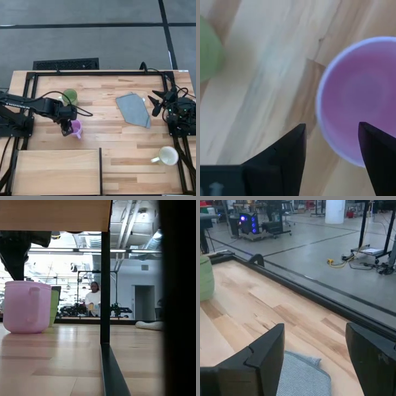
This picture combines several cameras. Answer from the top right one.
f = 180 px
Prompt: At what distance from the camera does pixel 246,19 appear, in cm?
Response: In this image, the depth of pixel 246,19 is roughly 20.2 centimetres.

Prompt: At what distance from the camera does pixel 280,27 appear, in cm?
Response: In this image, the depth of pixel 280,27 is roughly 19.9 centimetres.

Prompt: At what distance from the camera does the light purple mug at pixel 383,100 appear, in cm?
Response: In this image, the depth of the light purple mug at pixel 383,100 is roughly 18.6 centimetres.

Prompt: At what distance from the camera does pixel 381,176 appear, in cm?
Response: In this image, the depth of pixel 381,176 is roughly 7.5 centimetres.

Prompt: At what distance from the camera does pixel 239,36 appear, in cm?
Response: In this image, the depth of pixel 239,36 is roughly 20.4 centimetres.

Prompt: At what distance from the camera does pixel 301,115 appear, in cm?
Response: In this image, the depth of pixel 301,115 is roughly 20.6 centimetres.

